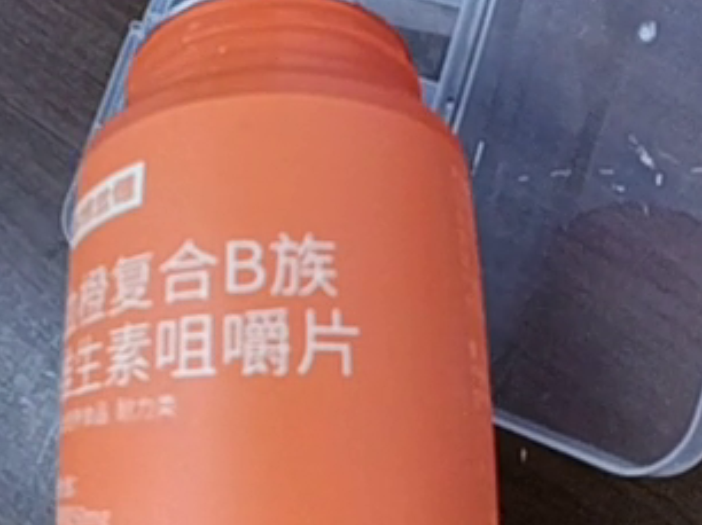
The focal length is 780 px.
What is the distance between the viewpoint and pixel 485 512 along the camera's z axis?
78 millimetres

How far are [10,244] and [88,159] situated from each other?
0.303 feet

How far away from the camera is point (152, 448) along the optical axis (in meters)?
0.069

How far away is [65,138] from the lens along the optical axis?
168mm

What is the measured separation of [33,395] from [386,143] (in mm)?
117

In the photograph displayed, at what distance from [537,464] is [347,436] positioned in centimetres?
8.8

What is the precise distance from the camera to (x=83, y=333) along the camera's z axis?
7.9cm

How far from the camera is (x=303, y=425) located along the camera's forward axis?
0.069 meters

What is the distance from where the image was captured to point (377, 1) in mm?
153

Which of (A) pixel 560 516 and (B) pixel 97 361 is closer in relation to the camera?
(B) pixel 97 361

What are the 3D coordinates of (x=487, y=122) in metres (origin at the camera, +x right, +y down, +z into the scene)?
(0.026, -0.026, 0.144)

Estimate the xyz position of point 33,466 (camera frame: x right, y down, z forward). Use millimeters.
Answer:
(-70, 46, 160)

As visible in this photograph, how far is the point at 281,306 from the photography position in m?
0.072

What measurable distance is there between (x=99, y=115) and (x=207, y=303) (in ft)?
0.358

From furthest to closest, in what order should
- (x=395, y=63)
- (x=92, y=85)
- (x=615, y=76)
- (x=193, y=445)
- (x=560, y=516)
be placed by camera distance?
(x=92, y=85) → (x=560, y=516) → (x=615, y=76) → (x=395, y=63) → (x=193, y=445)

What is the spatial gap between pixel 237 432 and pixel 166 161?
2.9cm

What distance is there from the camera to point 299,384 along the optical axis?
0.070 metres

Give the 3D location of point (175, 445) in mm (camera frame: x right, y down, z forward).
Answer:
(-16, 17, 69)

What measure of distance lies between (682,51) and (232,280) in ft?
0.251

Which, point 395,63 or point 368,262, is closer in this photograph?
point 368,262

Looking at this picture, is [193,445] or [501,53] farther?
[501,53]

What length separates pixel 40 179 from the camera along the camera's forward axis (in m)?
0.168

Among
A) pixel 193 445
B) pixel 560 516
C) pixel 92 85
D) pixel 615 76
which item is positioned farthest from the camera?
pixel 92 85
